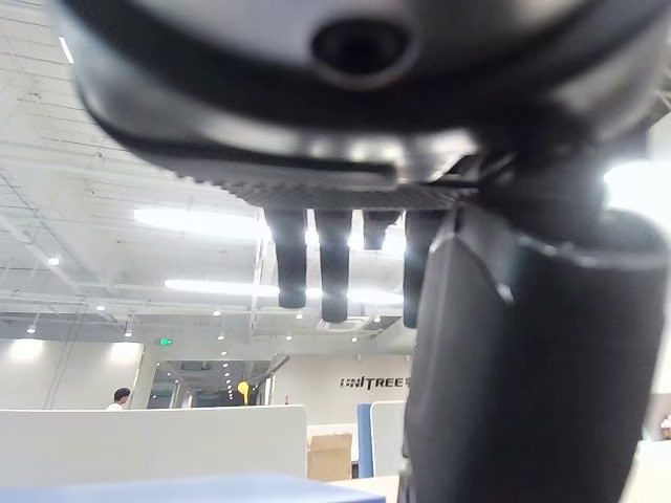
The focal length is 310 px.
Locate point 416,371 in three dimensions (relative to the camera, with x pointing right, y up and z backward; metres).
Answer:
(0.014, -0.021, -0.065)

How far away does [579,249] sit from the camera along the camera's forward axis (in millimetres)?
42

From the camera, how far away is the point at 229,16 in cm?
3.8

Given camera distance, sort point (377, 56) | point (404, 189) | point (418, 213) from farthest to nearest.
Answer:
point (418, 213), point (404, 189), point (377, 56)

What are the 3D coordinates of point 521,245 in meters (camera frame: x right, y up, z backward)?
(0.025, 0.003, -0.045)

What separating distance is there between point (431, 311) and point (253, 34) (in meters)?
0.051

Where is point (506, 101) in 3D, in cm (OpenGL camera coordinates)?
(2.2, 2.4, -4.4)

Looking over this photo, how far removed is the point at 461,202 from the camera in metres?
0.061

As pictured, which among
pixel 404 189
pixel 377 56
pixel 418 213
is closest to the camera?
pixel 377 56

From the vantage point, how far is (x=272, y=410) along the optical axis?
3.461ft

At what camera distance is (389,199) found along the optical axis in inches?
2.74

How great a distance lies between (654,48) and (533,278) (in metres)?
0.032

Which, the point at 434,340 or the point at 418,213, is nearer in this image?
the point at 434,340

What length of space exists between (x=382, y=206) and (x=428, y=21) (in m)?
0.038

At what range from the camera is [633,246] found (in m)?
0.042

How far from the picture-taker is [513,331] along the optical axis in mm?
45

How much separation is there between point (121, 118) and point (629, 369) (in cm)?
8.1

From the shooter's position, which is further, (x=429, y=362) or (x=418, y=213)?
(x=418, y=213)

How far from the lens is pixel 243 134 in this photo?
4.8cm

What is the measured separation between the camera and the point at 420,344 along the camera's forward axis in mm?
63

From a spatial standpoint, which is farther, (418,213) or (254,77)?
(418,213)

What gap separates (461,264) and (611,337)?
0.88 inches
